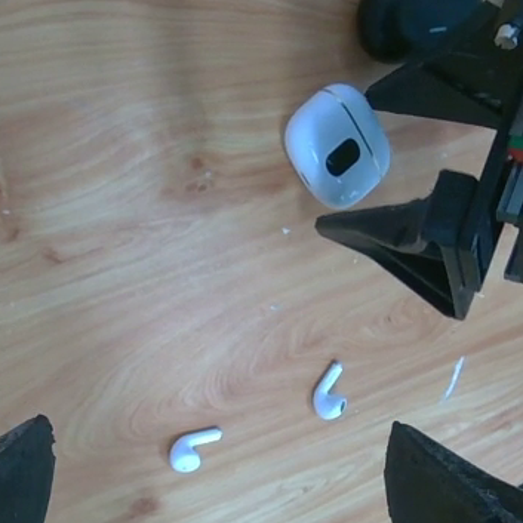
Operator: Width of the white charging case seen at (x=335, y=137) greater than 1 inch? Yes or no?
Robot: Yes.
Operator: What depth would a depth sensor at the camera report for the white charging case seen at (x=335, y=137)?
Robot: 11.6 inches.
